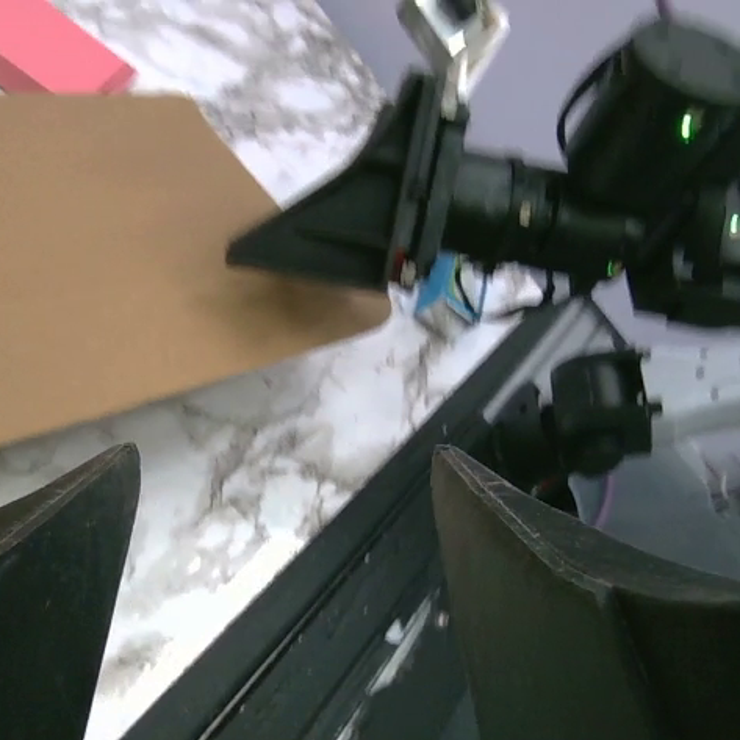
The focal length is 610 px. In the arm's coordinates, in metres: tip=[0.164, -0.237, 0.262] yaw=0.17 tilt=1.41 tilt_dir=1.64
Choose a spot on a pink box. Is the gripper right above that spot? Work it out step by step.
Pink box: pixel (25, 46)
Where the gripper would land: (69, 606)
Gap right in the image: about -0.108 m
Gap up in the image: about 0.376 m
Image right, in the arm's axes = (cos(yaw), sin(yaw)) = (cos(0.17), sin(0.17)) = (0.986, 0.169)
Image up, in the arm's axes = (-sin(yaw), cos(yaw)) = (-0.169, 0.986)
Move = gap right * image right + gap up * image up = -0.108 * (0.986, 0.169) + 0.376 * (-0.169, 0.986) = (-0.170, 0.352) m
Target = tip + move = (0.164, -0.237) + (-0.170, 0.352) = (-0.006, 0.115) m
Length of the move = sqrt((-0.170)^2 + 0.352^2) = 0.391 m
Lined up (within 0.02 m)? 0.391 >= 0.02, so no
